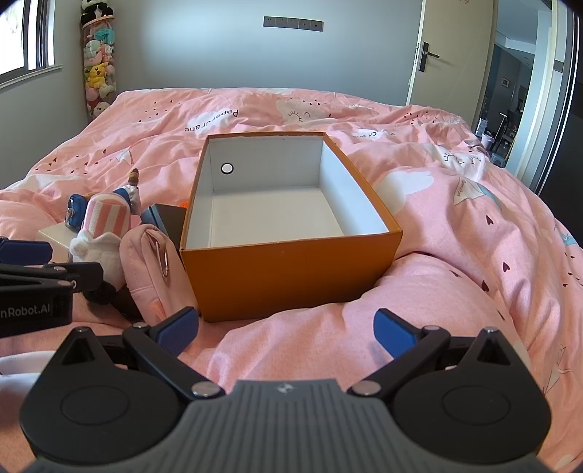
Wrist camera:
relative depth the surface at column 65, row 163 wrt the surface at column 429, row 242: 266 mm
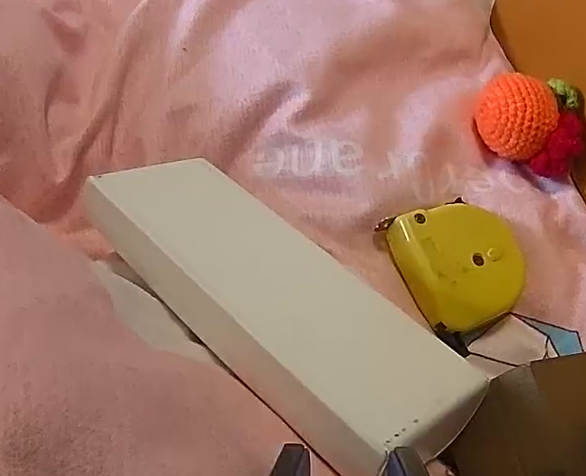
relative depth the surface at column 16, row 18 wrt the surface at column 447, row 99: -42 mm
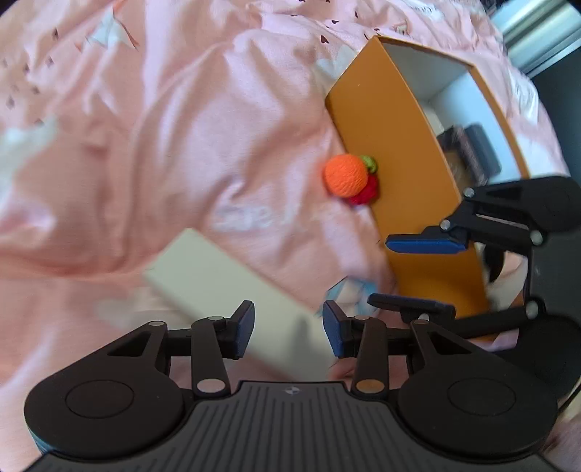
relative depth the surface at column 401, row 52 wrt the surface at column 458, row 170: -75 mm
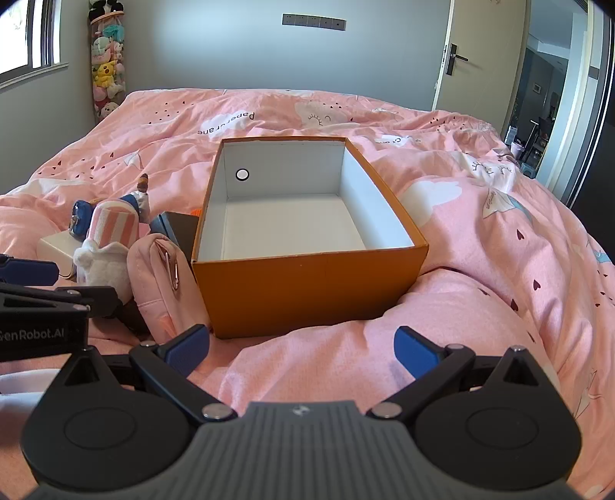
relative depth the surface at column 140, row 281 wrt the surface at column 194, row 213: -162 mm
